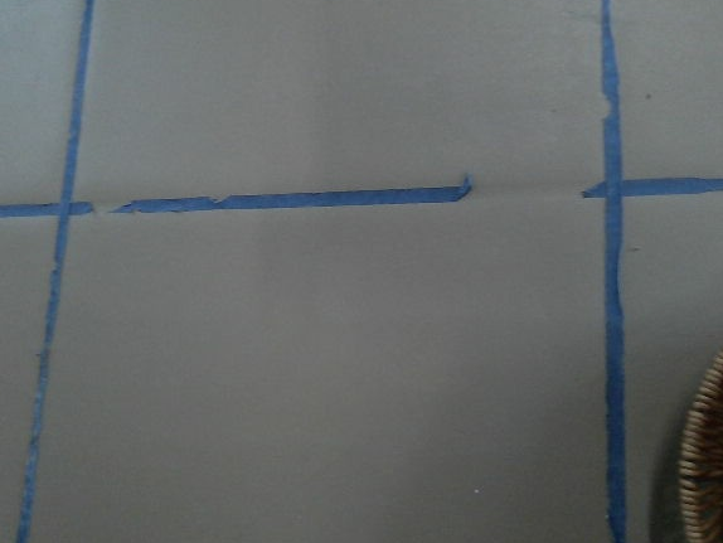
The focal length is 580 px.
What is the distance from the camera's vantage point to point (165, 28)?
457 mm

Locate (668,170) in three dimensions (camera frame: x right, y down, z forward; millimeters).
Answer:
(183, -60, 346)

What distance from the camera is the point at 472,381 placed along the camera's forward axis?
1.168ft

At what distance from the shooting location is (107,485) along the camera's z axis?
408 mm

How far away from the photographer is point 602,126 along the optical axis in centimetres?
36.0

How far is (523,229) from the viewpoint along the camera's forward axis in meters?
0.36

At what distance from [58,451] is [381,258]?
273 millimetres

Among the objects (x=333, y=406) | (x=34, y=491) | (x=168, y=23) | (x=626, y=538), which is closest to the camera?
(x=626, y=538)

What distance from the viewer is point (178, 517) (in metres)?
0.39

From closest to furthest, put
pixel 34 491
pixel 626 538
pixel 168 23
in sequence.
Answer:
1. pixel 626 538
2. pixel 34 491
3. pixel 168 23

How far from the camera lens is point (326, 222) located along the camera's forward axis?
39.6 centimetres

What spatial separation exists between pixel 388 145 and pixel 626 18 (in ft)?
0.56

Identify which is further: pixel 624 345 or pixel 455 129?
pixel 455 129

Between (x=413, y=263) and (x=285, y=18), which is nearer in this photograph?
(x=413, y=263)

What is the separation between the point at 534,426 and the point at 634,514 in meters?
0.07

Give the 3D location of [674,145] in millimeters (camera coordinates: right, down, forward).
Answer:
(187, -75, 347)

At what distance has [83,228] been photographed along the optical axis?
0.45m

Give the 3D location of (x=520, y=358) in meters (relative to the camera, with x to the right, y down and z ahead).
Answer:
(0.096, 0.052, 0.351)

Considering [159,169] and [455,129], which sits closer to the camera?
[455,129]

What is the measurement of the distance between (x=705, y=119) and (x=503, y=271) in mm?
149

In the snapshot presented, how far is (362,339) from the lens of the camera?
0.38 meters

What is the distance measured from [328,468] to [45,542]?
0.22m

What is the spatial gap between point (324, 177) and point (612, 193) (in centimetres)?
18.6
